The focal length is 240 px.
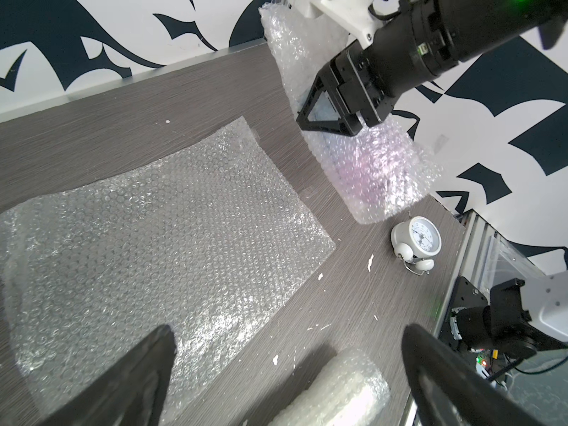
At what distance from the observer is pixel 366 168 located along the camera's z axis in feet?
0.889

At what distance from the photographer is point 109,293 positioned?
0.999 feet

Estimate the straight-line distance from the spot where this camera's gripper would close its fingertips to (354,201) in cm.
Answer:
21.8

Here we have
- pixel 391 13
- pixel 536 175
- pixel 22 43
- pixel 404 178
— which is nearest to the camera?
pixel 391 13

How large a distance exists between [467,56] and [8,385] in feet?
1.627

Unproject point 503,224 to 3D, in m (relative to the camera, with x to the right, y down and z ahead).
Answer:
(0.559, 0.028, 0.604)

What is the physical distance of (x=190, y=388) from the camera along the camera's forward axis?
292mm

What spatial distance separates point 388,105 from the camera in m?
0.216

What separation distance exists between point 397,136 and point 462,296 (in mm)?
391

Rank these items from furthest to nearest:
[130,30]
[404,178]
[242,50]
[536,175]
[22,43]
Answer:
1. [242,50]
2. [536,175]
3. [130,30]
4. [22,43]
5. [404,178]

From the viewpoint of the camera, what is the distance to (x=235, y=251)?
1.246 ft

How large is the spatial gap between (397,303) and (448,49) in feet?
1.274

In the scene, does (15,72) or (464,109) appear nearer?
(15,72)

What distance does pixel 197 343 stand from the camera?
312 millimetres

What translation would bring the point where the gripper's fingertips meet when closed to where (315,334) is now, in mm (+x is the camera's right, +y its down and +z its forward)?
(48, 124, 270)

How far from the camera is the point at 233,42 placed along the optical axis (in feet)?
2.122

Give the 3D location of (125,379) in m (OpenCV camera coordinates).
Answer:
(-0.046, 0.045, 0.071)

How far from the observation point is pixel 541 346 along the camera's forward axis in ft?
1.104

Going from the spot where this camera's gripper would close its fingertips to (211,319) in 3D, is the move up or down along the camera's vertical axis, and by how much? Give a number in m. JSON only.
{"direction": "down", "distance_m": 0.088}

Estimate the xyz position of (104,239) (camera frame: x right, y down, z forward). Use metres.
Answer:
(-0.246, 0.034, 0.328)

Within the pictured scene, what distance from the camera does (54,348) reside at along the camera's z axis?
10.58 inches

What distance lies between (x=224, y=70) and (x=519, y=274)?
849 millimetres

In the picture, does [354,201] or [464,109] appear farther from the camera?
[464,109]

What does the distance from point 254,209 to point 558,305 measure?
1.399ft

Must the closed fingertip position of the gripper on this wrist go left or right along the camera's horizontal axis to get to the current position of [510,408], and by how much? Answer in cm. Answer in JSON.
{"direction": "right", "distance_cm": 5.4}

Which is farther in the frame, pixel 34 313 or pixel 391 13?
pixel 34 313

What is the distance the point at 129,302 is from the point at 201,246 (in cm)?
11.0
